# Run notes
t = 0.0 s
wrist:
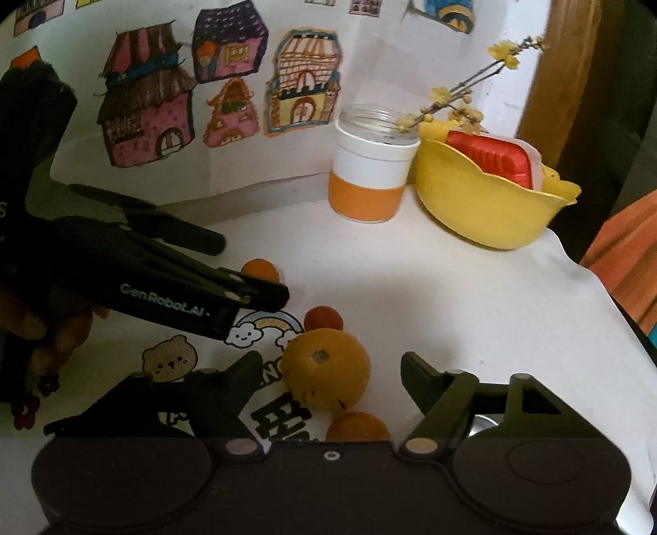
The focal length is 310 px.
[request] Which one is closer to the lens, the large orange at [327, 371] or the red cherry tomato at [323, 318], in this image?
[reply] the large orange
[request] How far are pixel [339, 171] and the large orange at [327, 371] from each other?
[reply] approx. 7.9 in
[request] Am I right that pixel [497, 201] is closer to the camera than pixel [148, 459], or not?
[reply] no
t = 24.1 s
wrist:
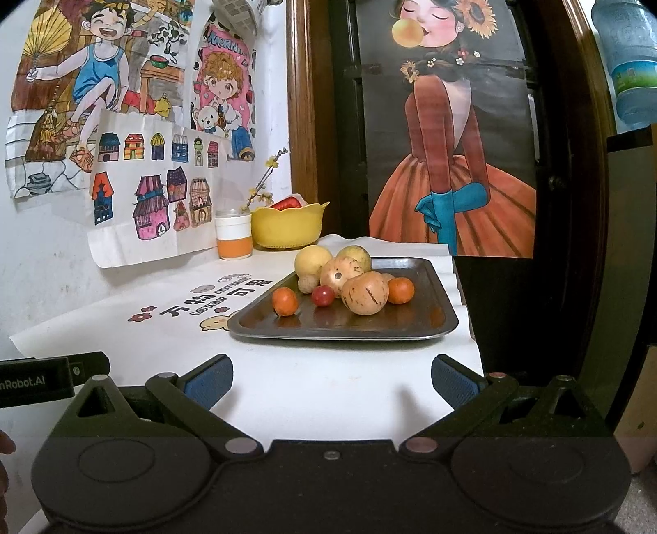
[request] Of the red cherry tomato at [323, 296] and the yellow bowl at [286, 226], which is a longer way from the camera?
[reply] the yellow bowl
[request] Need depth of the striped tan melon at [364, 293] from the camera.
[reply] approx. 11.1 in
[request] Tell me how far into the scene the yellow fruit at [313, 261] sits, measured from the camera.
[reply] approx. 15.9 in
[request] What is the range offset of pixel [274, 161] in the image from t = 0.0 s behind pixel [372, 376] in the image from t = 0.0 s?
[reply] approx. 3.2 in
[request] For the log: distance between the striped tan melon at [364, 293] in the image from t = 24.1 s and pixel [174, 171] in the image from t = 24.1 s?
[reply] approx. 17.0 in
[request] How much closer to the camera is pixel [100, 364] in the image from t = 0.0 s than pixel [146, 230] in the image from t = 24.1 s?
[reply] 11.6 in
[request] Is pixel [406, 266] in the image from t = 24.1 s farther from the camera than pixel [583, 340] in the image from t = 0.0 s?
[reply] yes
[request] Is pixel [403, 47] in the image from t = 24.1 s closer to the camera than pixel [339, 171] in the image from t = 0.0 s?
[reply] no
